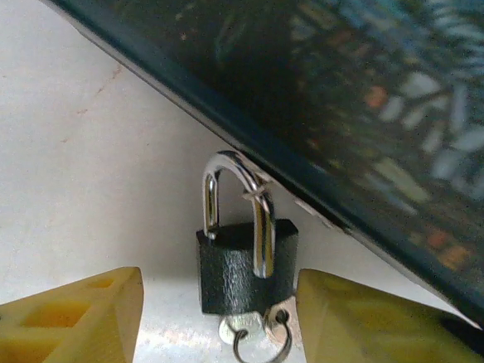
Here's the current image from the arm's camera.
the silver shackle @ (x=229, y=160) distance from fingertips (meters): 0.037
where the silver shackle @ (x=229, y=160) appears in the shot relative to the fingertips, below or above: above
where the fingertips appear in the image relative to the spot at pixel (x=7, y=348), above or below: above
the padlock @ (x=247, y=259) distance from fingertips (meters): 0.011
